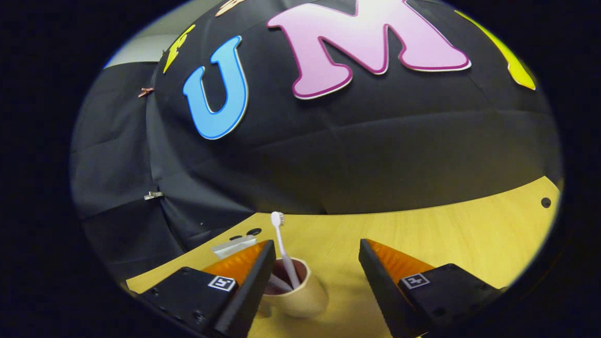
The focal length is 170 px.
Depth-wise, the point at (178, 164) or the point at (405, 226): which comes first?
point at (405, 226)

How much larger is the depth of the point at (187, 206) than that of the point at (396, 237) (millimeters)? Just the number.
401

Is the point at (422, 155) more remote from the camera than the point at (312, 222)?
no

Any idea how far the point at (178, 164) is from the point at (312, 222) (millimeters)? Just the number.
682

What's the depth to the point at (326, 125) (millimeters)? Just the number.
318

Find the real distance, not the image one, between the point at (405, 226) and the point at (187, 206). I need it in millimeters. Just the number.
859

